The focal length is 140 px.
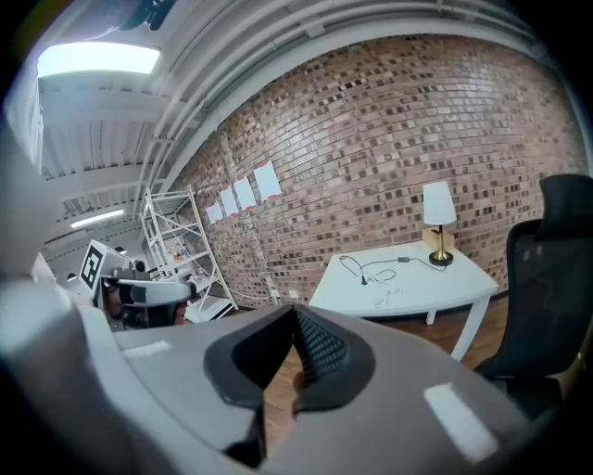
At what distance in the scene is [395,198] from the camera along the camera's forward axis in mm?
795

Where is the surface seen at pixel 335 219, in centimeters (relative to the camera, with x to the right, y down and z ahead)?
(29.6, -11.8, 100.8)

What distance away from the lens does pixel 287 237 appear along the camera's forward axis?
122.4cm

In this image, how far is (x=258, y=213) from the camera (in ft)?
4.25

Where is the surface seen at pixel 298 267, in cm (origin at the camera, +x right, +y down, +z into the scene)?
(2.7, 29.6, 126.4)

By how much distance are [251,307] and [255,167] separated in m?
1.76

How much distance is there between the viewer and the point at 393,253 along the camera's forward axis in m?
0.77

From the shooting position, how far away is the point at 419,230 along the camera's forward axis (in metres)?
0.77

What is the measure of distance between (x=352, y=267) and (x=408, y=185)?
65.0cm

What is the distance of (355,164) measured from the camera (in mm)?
845

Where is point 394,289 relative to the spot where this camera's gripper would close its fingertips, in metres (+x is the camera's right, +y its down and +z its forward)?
(0.416, 0.174, 0.385)

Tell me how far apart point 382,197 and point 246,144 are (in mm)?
1232

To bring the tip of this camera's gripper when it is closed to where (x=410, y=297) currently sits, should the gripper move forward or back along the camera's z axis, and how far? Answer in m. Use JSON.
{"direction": "forward", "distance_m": 0.309}

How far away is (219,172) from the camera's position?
137.1 cm

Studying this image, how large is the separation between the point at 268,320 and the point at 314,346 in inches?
1.42

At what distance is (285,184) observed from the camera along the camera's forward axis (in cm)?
109.4

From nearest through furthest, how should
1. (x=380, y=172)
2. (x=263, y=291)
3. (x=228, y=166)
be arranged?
(x=380, y=172) < (x=228, y=166) < (x=263, y=291)

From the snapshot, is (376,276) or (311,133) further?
(311,133)

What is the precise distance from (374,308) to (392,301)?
74mm

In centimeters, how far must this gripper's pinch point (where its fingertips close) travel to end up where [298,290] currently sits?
133.1

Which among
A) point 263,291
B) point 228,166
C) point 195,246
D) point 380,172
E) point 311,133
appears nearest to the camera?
point 380,172

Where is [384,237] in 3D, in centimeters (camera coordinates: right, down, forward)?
(62.8, 1.2, 88.9)

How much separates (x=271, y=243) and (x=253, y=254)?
30.7 cm

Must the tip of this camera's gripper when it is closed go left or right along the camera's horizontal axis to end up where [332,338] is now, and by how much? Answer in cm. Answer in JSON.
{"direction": "right", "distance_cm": 2.7}

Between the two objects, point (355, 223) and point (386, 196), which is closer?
point (386, 196)

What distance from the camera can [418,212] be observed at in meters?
0.75

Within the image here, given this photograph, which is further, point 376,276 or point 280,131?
point 280,131
